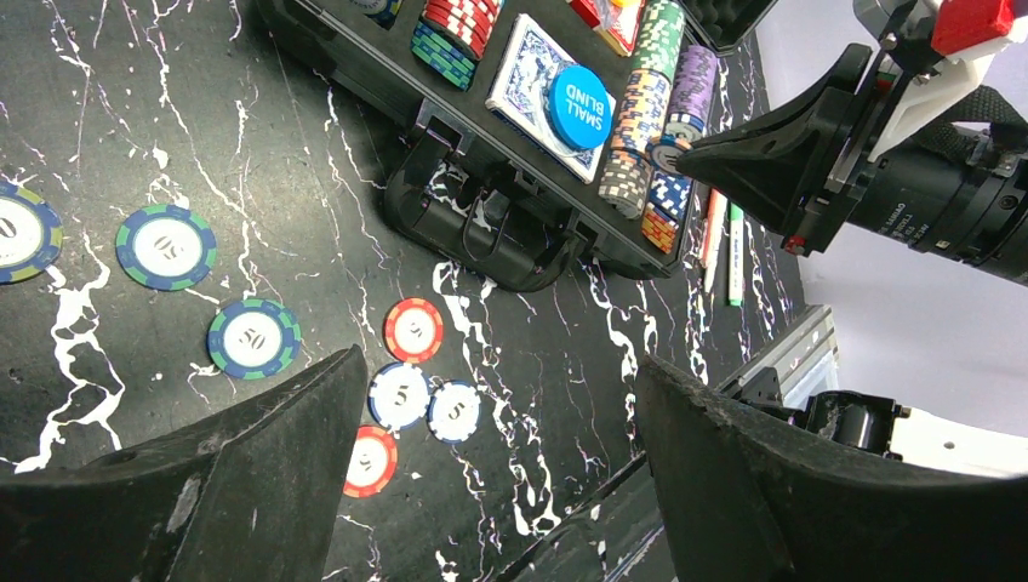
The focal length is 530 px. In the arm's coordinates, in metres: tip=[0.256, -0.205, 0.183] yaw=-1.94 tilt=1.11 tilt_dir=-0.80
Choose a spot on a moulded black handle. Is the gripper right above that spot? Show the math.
Moulded black handle: pixel (418, 215)
Spot straight below the gripper: (299, 347)
Error right in the image ~ 0.061 m
Error up in the image ~ 0.076 m
Image right, in the arm's axes = (cos(yaw), sin(yaw)) = (cos(-1.94), sin(-1.94)) = (-0.361, -0.933)
Image up, in the arm's axes = (-sin(yaw), cos(yaw)) = (0.933, -0.361)
Move = error right * image right + error up * image up = 0.061 * (-0.361, -0.933) + 0.076 * (0.933, -0.361) = (0.049, -0.084) m
New position = tip + move = (0.256, -0.205) + (0.049, -0.084) = (0.305, -0.289) m
Distance to move = sqrt(0.049**2 + (-0.084)**2) = 0.097 m
Lined up (within 0.02 m)? 0.097 >= 0.02, so no
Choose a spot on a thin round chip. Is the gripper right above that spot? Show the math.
Thin round chip: pixel (30, 223)
Spot straight below the gripper: (299, 347)
Error right in the image ~ -0.108 m
Error up in the image ~ 0.050 m
Image right, in the arm's axes = (cos(yaw), sin(yaw)) = (cos(-1.94), sin(-1.94)) = (-0.361, -0.933)
Image up, in the arm's axes = (-sin(yaw), cos(yaw)) = (0.933, -0.361)
Move = error right * image right + error up * image up = -0.108 * (-0.361, -0.933) + 0.050 * (0.933, -0.361) = (0.086, 0.083) m
New position = tip + move = (0.256, -0.205) + (0.086, 0.083) = (0.342, -0.122) m
Distance to move = sqrt(0.086**2 + 0.083**2) = 0.120 m
Lined up (within 0.02 m)? 0.120 >= 0.02, so no
